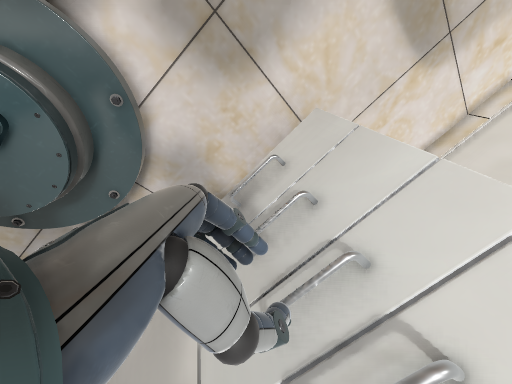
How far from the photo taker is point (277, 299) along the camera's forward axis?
29.9cm

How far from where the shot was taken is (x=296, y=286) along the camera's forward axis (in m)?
0.290

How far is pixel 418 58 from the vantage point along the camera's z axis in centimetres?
62.4

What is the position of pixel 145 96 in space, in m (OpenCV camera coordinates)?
(-0.266, -0.230, 0.520)

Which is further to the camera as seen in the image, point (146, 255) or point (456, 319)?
point (456, 319)

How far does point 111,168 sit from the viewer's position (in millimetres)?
543

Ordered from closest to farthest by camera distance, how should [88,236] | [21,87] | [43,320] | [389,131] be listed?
[43,320], [88,236], [21,87], [389,131]

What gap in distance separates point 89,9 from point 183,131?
0.283 m

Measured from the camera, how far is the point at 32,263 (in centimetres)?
5.4

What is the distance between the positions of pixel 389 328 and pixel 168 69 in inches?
23.96

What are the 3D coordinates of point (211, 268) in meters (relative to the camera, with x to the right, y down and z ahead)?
(-0.017, 0.028, 0.080)

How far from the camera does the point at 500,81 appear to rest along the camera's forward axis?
28.70 inches

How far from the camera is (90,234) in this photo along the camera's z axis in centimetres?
6.4

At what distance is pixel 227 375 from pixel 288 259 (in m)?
0.171

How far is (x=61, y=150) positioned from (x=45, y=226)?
308mm

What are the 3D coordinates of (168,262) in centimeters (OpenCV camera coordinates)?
(-3.0, 2.4, 7.4)

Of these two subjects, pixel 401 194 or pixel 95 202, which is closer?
pixel 401 194

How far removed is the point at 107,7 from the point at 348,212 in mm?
593

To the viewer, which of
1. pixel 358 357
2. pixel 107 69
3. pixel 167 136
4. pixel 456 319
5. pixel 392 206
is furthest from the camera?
pixel 167 136

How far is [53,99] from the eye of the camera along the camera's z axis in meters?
0.404

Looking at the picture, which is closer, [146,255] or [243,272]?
[146,255]

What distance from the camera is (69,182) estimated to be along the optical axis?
463 millimetres

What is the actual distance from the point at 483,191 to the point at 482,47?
774mm
